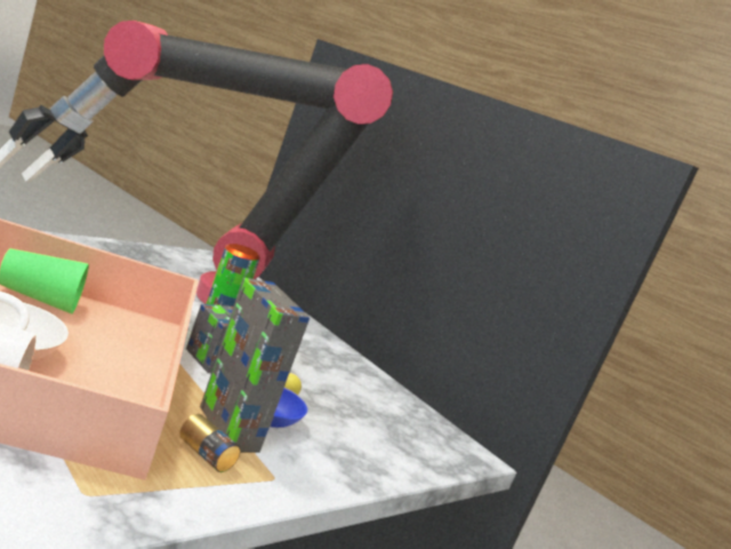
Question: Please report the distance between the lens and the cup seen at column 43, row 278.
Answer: 93.4 centimetres

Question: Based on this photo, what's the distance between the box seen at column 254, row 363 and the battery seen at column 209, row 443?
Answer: 9.3 centimetres

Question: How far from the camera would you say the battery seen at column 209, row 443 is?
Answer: 75.8 centimetres

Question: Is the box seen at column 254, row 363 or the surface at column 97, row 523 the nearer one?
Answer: the surface at column 97, row 523

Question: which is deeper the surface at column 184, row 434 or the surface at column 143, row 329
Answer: the surface at column 143, row 329

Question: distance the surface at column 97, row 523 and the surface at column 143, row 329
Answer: 41.9 centimetres

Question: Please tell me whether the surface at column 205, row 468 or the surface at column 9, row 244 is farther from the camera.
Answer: the surface at column 9, row 244

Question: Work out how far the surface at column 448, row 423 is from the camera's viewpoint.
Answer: 111.0 centimetres

